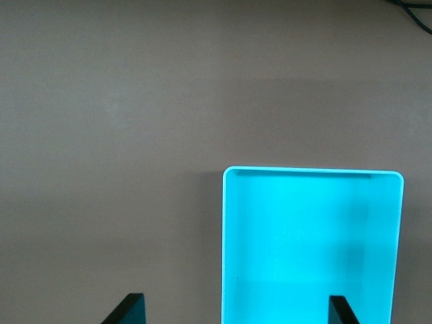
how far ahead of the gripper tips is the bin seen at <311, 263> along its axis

Approximately 35.6 centimetres.

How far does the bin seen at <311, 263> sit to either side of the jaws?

10.1 centimetres right.

